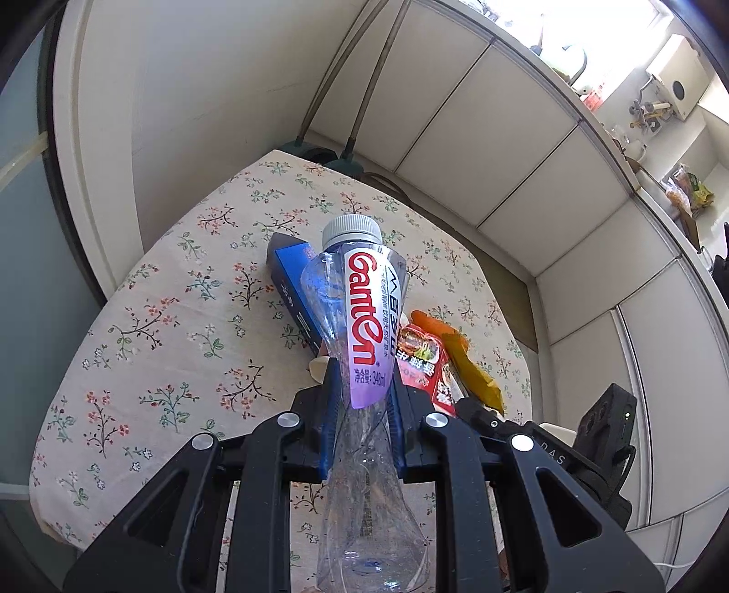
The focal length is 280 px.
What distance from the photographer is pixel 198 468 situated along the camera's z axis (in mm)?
52

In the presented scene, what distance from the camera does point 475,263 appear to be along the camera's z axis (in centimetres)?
54.5

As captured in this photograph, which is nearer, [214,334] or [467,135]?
[214,334]

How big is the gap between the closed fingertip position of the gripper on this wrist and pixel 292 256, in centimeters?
17.1

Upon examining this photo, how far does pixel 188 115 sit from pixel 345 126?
0.67 meters

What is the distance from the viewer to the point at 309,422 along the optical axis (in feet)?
0.25

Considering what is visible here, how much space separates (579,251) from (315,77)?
3.934 feet

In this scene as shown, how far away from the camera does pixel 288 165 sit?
432 mm

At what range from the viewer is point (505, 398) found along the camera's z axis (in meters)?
0.39

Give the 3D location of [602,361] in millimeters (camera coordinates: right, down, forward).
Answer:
(769, 205, 647)

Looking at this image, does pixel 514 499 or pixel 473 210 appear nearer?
pixel 514 499

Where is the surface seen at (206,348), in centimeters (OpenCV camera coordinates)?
(-15.0, 4.8, 23.4)

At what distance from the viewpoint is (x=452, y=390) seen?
288 millimetres

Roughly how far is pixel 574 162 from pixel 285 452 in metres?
1.15

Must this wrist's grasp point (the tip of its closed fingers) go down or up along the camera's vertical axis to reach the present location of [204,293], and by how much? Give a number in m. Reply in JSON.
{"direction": "up", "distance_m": 0.039}

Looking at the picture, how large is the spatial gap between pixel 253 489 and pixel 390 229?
427 mm

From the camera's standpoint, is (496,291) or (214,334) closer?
(214,334)

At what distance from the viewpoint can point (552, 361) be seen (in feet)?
2.83

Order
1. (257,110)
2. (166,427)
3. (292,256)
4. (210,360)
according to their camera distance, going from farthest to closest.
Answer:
(257,110) → (292,256) → (210,360) → (166,427)

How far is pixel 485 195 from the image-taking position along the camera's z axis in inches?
37.13

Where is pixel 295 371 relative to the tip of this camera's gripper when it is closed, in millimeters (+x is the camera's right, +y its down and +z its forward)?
(-68, 38, 138)

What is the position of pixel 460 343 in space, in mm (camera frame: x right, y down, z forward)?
(114, 54, 317)

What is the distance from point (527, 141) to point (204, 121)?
94.6cm

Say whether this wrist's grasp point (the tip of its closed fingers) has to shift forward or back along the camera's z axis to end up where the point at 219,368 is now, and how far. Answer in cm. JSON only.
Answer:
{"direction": "forward", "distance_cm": 10.2}

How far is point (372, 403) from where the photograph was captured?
3.76 inches

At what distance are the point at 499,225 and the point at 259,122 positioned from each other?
93.8 cm

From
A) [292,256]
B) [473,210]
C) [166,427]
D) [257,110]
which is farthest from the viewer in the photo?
[473,210]
